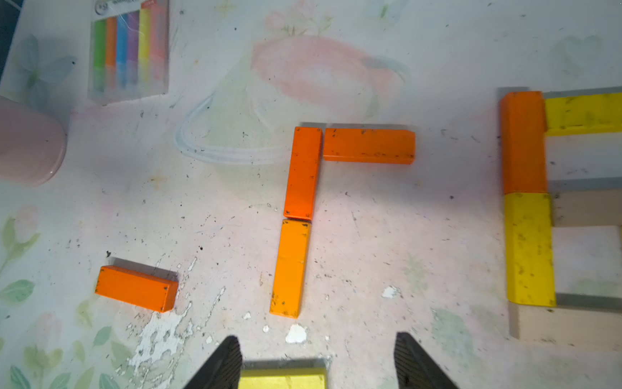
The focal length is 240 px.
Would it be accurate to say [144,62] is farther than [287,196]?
Yes

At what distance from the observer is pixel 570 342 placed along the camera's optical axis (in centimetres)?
19.1

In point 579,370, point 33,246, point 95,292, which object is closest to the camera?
point 579,370

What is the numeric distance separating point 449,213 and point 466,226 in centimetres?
1.8

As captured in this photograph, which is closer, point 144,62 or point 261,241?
point 261,241

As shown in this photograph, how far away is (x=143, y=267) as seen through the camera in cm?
27.9

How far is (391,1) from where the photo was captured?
28.3 cm

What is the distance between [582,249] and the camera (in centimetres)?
21.1

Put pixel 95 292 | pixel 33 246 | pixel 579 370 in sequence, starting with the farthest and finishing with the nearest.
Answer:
pixel 33 246
pixel 95 292
pixel 579 370

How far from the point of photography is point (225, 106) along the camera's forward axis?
0.30 meters

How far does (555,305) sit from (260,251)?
267 millimetres

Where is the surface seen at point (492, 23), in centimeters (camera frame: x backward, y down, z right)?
(-25.9, -16.5, 18.9)

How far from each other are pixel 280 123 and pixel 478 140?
20.6 centimetres

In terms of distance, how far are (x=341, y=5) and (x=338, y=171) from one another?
0.18 metres

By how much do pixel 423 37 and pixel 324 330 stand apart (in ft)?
1.00

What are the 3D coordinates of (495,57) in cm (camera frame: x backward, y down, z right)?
(-25.3, -13.0, 18.9)

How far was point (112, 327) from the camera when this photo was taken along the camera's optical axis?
27.3 centimetres

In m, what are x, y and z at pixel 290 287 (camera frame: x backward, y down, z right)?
(-0.233, 0.085, -0.020)

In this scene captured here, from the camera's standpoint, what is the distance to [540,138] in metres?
0.22

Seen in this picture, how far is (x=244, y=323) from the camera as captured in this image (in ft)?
0.82

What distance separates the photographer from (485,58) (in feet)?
0.83

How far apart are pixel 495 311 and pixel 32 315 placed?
0.52 meters

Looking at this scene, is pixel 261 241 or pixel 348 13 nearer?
pixel 261 241
